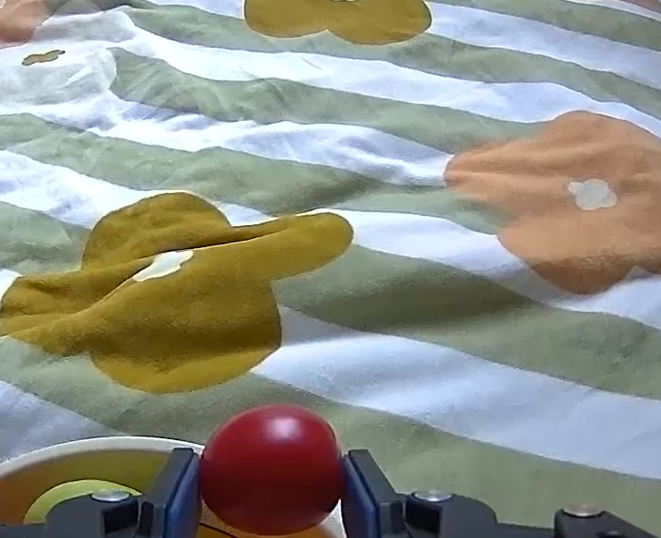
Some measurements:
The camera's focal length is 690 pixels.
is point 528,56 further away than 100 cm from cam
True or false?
False.

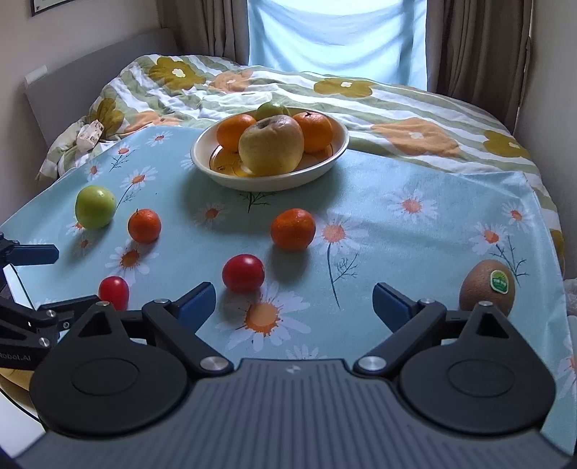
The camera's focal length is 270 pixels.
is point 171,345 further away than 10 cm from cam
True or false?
False.

